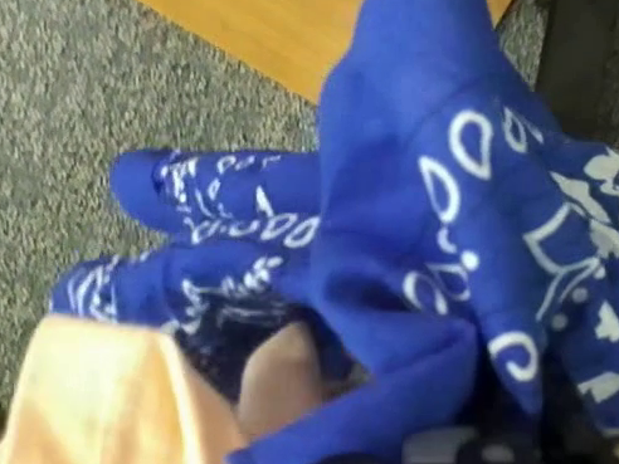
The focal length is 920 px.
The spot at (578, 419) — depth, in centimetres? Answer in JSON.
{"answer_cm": 13.7}
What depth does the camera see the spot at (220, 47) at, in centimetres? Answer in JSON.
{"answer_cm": 104.9}
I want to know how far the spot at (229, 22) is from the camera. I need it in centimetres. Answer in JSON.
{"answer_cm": 104.7}
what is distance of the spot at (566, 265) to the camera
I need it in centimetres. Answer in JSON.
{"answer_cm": 14.9}
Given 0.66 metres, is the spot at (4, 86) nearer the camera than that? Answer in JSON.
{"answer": false}
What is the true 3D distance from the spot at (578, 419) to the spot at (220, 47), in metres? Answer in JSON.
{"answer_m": 0.952}
